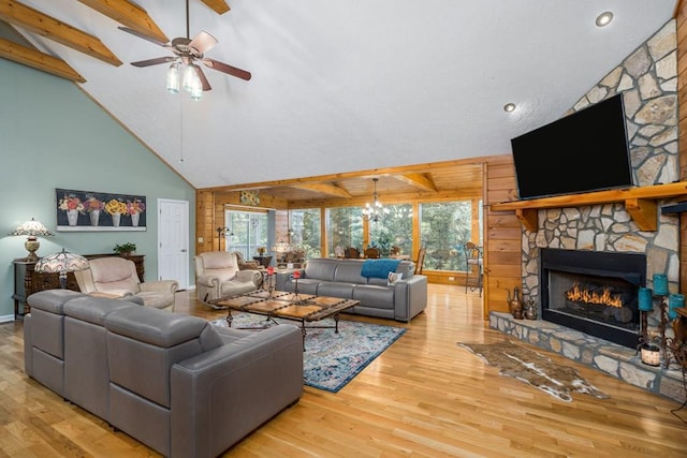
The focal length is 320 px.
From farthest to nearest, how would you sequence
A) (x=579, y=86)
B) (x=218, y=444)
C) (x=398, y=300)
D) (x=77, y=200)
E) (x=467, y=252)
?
(x=467, y=252)
(x=77, y=200)
(x=398, y=300)
(x=579, y=86)
(x=218, y=444)

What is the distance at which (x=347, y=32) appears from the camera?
3.37 metres

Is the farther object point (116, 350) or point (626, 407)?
point (626, 407)

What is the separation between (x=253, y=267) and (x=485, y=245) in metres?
4.68

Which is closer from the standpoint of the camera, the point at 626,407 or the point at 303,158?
the point at 626,407

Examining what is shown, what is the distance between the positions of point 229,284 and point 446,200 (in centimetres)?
558

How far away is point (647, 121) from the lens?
115 inches

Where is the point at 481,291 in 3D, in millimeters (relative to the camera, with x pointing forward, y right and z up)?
(6773, 2907, -1312)

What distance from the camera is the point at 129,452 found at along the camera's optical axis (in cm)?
191

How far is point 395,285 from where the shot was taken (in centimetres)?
463

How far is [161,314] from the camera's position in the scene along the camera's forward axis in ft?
6.09

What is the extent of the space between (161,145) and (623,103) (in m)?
7.24

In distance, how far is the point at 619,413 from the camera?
2303 mm

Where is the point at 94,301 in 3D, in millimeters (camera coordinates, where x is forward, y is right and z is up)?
(2209, -1708, -502)

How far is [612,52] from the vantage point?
302 centimetres

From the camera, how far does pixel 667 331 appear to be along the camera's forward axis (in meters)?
2.76

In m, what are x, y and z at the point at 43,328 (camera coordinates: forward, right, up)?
(2.53, -2.36, -0.79)

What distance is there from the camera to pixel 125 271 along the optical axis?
186 inches

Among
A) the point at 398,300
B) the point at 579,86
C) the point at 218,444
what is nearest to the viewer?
the point at 218,444

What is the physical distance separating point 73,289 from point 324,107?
4832mm

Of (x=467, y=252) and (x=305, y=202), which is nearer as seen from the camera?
(x=467, y=252)

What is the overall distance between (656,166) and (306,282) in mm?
4562

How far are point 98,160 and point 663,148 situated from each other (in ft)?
26.5
